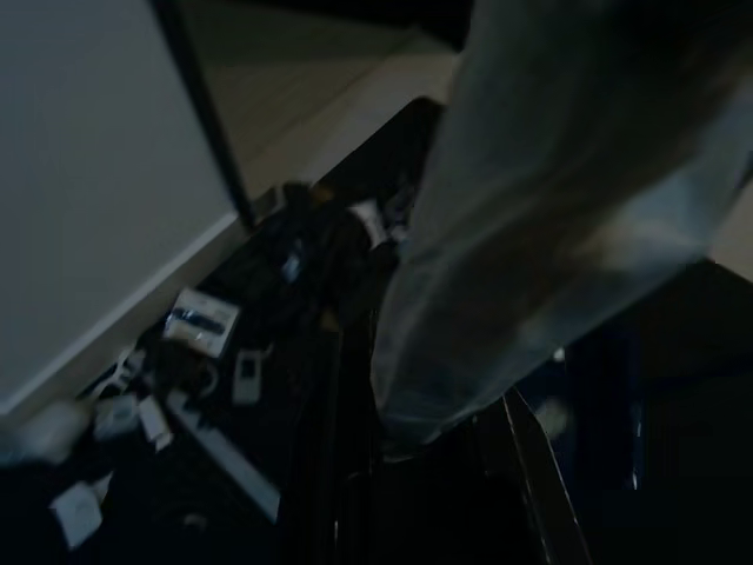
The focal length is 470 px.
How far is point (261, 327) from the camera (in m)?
0.727
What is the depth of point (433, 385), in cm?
6.3
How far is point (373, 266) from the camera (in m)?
0.767
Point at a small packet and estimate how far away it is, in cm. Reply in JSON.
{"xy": [202, 320], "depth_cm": 72.4}
